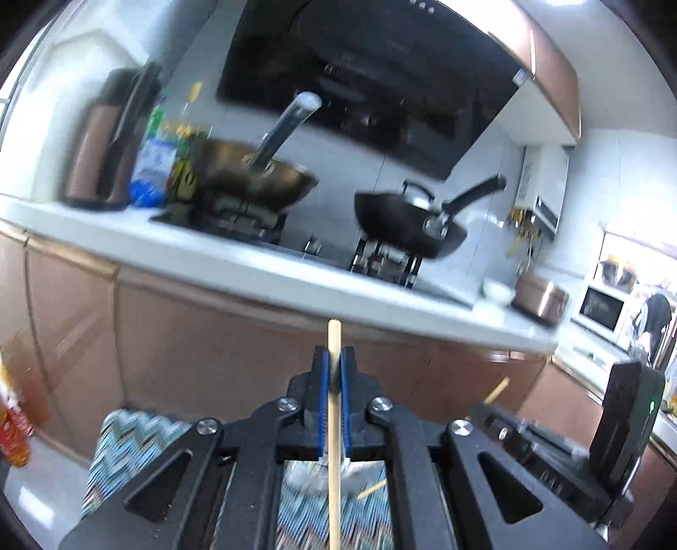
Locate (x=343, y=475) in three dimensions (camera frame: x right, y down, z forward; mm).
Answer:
(13, 303, 332)

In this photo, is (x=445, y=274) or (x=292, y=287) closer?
(x=292, y=287)

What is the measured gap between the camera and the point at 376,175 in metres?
0.896

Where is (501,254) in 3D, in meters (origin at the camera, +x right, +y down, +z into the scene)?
(0.879, -0.161, 1.168)

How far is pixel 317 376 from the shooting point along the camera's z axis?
9.7 cm

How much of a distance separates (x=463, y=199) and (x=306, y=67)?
599 mm

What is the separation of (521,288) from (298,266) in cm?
123.1

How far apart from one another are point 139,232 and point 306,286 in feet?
0.818

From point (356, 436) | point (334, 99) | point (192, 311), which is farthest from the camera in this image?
point (334, 99)

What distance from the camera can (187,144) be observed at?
1.816ft

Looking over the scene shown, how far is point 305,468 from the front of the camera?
1.056 feet

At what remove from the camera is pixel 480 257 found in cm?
113.6

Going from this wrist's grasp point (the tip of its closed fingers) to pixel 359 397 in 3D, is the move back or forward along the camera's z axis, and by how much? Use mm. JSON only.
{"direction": "back", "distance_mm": 44}

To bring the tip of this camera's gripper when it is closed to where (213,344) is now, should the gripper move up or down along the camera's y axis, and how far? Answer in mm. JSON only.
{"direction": "down", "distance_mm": 53}

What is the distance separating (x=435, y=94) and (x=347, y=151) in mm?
390

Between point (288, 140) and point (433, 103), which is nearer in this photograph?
point (433, 103)

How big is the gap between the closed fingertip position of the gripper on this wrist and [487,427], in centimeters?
13.3

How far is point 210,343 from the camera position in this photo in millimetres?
346

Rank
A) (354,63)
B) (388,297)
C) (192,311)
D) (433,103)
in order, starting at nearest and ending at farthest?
(192,311), (388,297), (354,63), (433,103)

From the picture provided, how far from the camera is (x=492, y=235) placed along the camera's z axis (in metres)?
1.115

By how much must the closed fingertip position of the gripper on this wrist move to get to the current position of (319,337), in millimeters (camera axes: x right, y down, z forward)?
(-24, 44, 253)

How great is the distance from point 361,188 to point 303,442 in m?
0.928

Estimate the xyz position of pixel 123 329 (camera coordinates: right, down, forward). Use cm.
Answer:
(-33.2, 7.0, 30.2)

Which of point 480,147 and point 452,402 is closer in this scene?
point 452,402

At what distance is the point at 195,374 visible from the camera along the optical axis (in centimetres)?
35.7

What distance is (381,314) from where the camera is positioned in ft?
1.283

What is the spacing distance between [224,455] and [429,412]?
0.591m
